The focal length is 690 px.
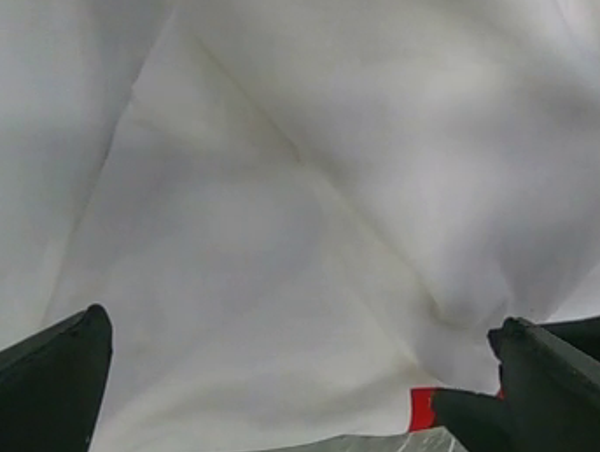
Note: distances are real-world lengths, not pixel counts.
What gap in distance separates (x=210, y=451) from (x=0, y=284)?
0.341 feet

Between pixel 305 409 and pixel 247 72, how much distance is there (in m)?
0.133

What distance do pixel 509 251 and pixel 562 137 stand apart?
0.053m

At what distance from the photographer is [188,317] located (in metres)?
0.240

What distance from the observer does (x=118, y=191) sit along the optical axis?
212 millimetres

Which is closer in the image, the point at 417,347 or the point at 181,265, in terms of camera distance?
the point at 181,265

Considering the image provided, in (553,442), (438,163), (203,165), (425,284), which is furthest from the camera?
(425,284)

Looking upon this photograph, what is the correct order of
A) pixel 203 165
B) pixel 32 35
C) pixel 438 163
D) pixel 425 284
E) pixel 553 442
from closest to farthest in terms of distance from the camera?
pixel 553 442 < pixel 32 35 < pixel 203 165 < pixel 438 163 < pixel 425 284

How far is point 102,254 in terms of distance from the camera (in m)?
0.217

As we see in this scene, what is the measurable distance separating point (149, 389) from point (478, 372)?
0.150 meters

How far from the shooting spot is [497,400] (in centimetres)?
21.8

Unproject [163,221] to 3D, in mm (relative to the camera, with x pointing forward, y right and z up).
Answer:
(222, -44, 1)

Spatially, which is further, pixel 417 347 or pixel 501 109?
pixel 417 347

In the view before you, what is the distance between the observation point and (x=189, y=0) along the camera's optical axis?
20.0 cm

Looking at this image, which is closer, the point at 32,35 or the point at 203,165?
the point at 32,35

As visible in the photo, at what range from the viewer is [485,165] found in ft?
0.881

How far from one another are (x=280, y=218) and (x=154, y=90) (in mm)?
62

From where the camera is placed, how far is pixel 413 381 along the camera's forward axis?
11.42 inches

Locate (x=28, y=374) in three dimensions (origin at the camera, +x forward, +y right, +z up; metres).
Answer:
(0.112, -0.044, -0.024)

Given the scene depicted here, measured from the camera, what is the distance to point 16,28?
0.183m

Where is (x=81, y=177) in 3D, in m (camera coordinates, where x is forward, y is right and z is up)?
(0.206, -0.064, 0.014)

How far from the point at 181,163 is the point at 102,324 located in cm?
7.8

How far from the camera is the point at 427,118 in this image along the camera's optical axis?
0.249 m
